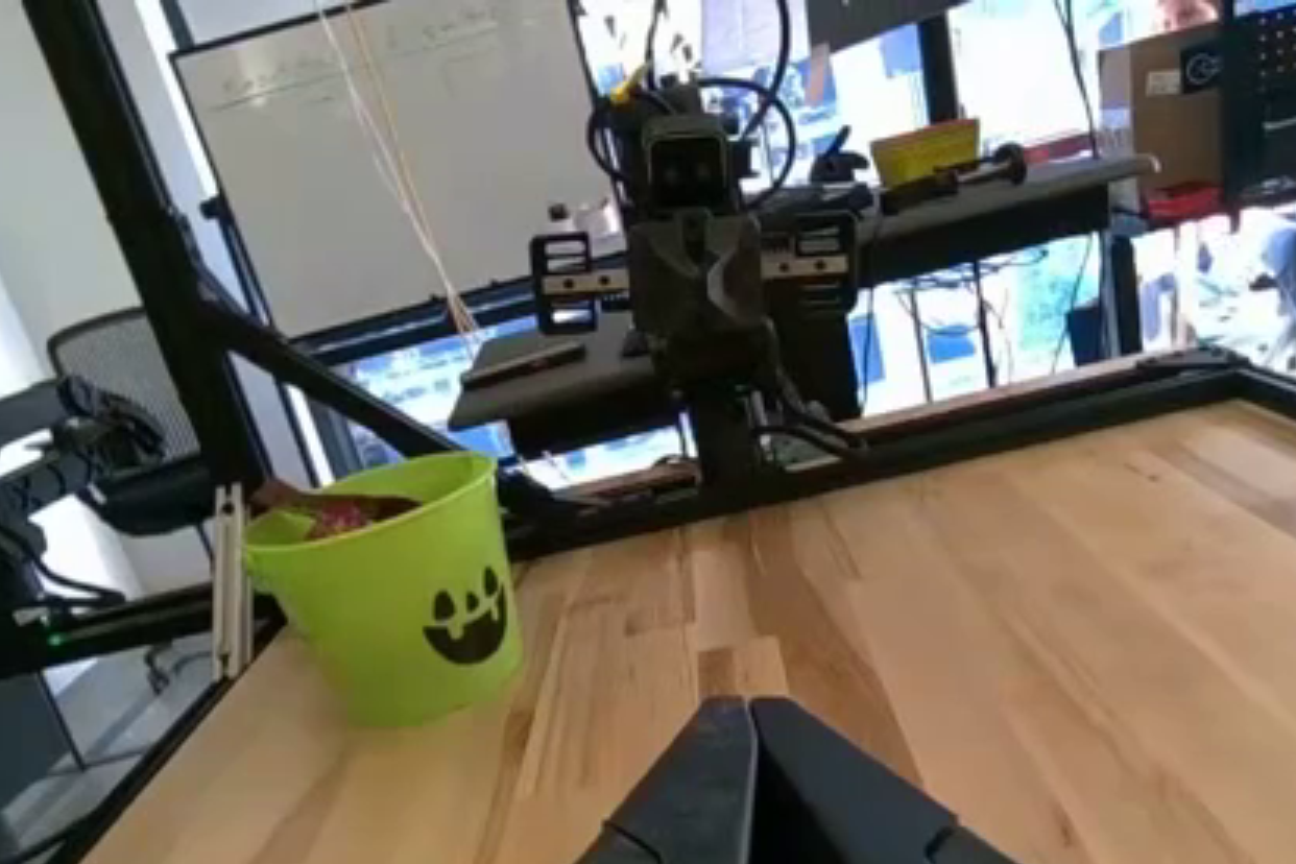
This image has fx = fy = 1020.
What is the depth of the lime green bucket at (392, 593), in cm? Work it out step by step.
True span ≈ 11.6 cm
Edges: (298, 628), (506, 559)
Apparent span = sqrt((506 - 298)^2 + (628 - 559)^2) = 219 px
Depth = focal length * true span / apparent span = 1020 * 11.6 / 219 = 54.0 cm
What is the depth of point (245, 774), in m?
0.547
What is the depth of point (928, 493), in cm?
70.2
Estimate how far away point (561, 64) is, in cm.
303.9
